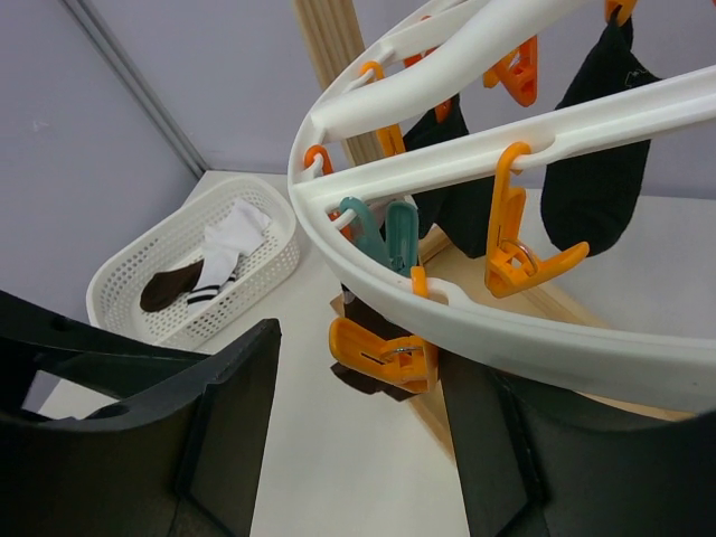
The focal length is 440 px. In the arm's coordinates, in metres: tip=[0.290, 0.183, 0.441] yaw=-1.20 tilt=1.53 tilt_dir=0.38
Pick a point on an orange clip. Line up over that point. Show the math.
Orange clip: pixel (386, 352)
Spot straight below the gripper: (357, 330)
Gap right in the picture ≈ 0.008 m
Gap up in the picture ≈ -0.006 m
Picture right, in the arm's axes = (cos(yaw), sin(yaw)) = (cos(-1.20), sin(-1.20)) = (0.362, -0.932)
Picture up, in the arm's axes = (-sin(yaw), cos(yaw)) = (0.932, 0.362)
Move = gap right · picture right + gap up · picture up = 0.008 · (0.362, -0.932) + (-0.006) · (0.932, 0.362) = (-0.003, -0.010) m
Goal = tip + move = (0.290, 0.183) + (-0.003, -0.010) = (0.287, 0.173) m
Distance to move = √((-0.003)² + (-0.010)²) = 0.010 m
Lined up to begin with (within 0.02 m)? 0.010 < 0.02, so yes
